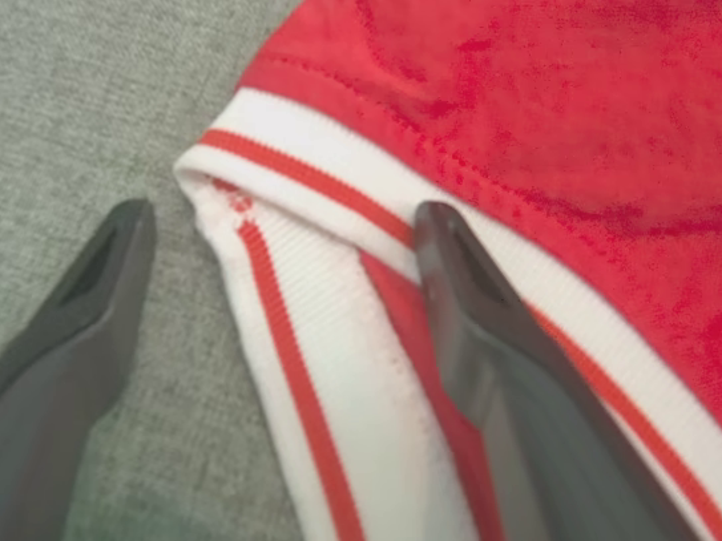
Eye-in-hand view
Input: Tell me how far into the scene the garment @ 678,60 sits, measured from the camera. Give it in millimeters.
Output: 99 mm
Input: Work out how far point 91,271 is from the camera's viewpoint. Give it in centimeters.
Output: 8.6 cm
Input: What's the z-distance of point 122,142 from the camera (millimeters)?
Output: 105 mm
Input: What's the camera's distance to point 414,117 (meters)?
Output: 0.106 m
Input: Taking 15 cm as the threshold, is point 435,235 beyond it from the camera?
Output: No
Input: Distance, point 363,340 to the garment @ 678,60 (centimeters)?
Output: 6.2 cm
